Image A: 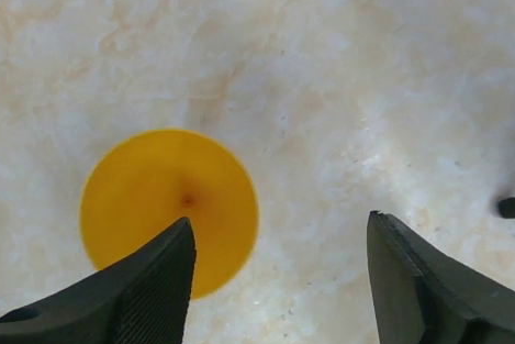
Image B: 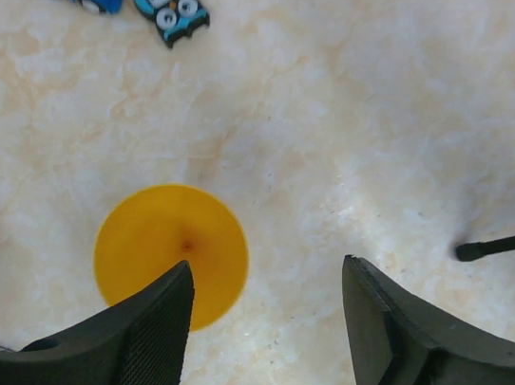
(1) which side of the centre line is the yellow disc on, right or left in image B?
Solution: left
